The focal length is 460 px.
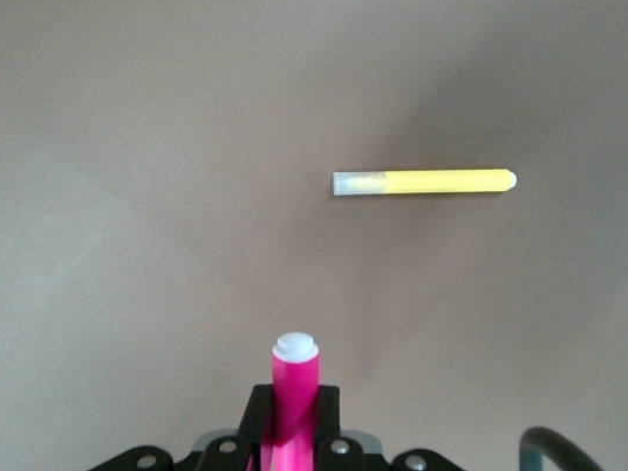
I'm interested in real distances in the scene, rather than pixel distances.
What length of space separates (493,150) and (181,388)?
289 millimetres

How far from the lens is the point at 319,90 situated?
11.89 inches

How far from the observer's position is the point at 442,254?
33.9cm

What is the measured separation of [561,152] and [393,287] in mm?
161

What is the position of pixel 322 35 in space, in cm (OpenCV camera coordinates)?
(0.6, -12.9, 29.5)

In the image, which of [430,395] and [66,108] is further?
[430,395]

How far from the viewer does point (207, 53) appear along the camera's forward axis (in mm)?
289

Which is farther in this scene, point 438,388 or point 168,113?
point 438,388

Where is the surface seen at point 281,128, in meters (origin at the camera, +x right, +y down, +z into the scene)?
(-0.021, -0.071, 0.304)

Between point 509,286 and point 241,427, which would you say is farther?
point 509,286

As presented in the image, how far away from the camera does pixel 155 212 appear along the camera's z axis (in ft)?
1.003

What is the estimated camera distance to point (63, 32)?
276mm

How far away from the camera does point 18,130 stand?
0.934 ft

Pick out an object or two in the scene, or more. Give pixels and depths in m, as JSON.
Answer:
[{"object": "yellow pen", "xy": [423, 183], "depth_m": 0.316}]

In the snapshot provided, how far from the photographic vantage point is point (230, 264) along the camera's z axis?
32.0cm

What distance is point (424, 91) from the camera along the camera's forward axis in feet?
1.020

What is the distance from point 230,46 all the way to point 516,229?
24.3cm

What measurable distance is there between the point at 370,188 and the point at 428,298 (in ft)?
0.329
